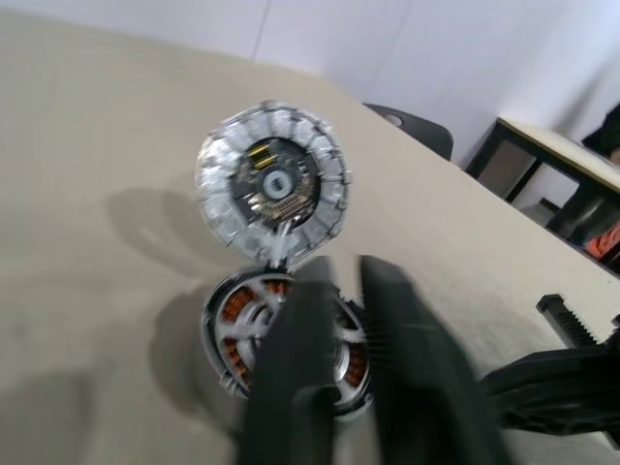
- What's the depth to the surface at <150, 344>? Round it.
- Close to 17cm.
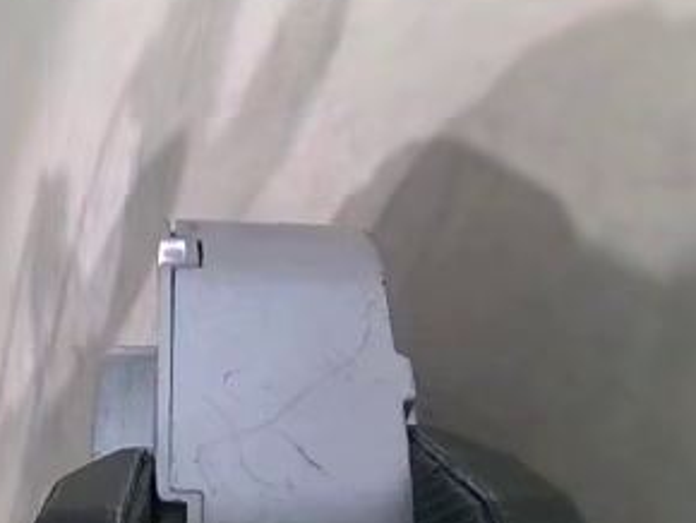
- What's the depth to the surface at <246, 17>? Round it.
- Close to 22cm.
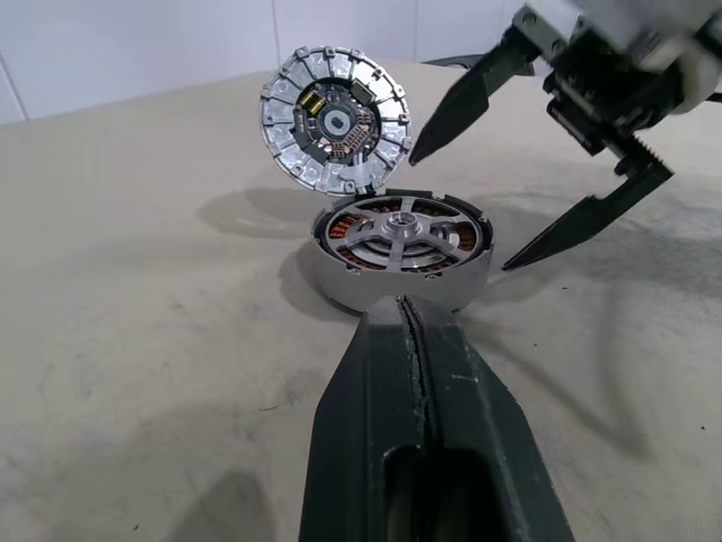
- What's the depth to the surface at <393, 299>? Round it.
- Close to 9cm.
